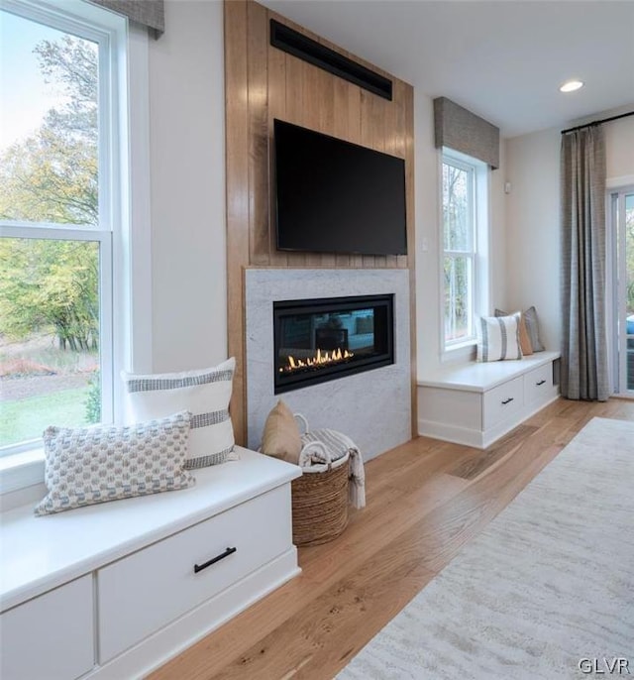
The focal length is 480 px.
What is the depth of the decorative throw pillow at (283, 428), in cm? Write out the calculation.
Edge pixels: (280, 399), (280, 459)
Actual size ≈ 27.0 cm
Size in pixels = 459 − 399 = 60 px
Distance from the camera = focal length × actual size ÷ size in pixels = 480 × 27.0 ÷ 60 = 216.0 cm
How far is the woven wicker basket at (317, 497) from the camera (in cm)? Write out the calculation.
Edge pixels: (348, 458), (298, 547)
Actual size ≈ 45.2 cm
Size in pixels = √((348 − 298)² + (547 − 458)²) = 102 px
Distance from the camera = focal length × actual size ÷ size in pixels = 480 × 45.2 ÷ 102 = 212.7 cm
